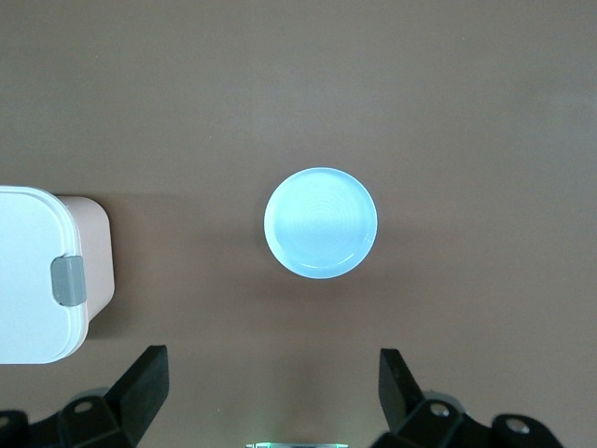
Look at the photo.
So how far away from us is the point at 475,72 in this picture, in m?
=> about 0.563 m
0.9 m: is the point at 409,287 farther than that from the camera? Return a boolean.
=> false
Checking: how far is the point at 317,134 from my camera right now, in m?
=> about 0.580 m
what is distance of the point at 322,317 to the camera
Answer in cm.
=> about 63.4 cm
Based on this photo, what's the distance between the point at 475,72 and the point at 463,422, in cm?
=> about 59.5 cm
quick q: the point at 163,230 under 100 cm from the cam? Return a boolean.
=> true
